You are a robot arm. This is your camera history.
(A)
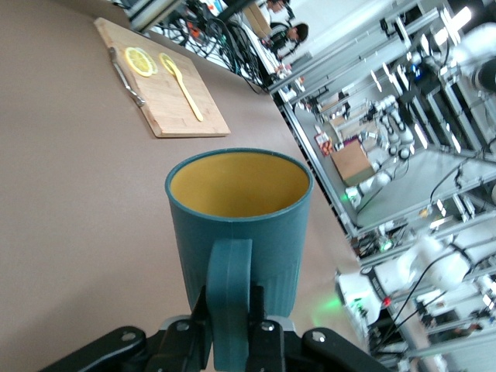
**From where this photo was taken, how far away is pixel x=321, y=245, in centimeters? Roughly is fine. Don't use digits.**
One hundred nineteen centimetres

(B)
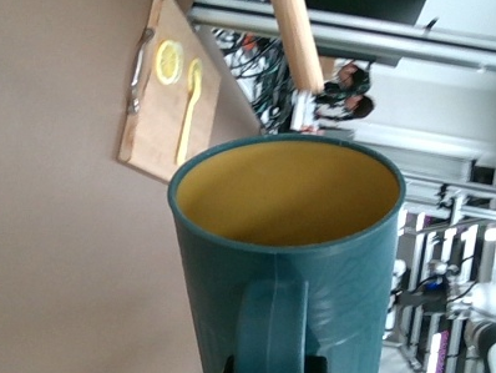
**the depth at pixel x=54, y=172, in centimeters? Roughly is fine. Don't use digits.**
Fifty-two centimetres

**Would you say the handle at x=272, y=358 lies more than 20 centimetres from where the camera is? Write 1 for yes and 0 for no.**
0

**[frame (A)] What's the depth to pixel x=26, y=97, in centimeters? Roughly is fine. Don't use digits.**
Thirty-five centimetres

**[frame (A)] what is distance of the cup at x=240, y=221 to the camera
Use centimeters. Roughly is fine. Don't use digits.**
Thirteen centimetres

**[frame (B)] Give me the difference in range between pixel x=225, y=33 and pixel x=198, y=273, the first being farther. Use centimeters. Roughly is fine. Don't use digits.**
Eighty-four centimetres

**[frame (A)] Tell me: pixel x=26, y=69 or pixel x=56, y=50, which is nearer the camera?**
Pixel x=26, y=69

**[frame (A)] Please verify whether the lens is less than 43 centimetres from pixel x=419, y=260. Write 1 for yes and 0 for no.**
0

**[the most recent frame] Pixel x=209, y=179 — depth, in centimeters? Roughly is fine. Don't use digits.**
Eighteen centimetres

